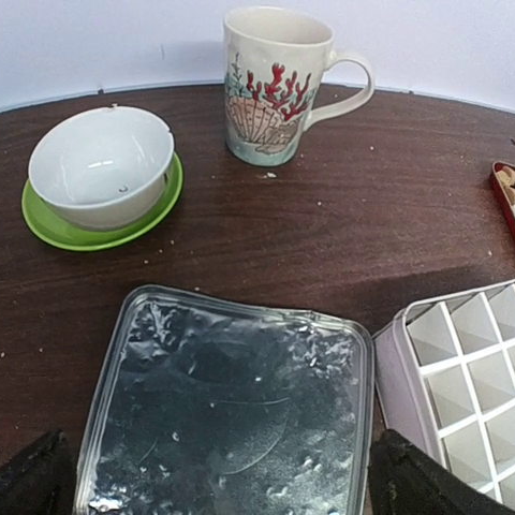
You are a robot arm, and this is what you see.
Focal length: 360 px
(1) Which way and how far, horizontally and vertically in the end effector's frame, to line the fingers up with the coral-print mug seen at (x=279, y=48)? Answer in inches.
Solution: right by 1.6; up by 5.5
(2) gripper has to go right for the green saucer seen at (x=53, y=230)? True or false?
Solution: false
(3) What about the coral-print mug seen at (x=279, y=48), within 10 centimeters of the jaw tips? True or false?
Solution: false
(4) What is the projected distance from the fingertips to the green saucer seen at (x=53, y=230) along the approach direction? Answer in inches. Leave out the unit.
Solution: 8.2
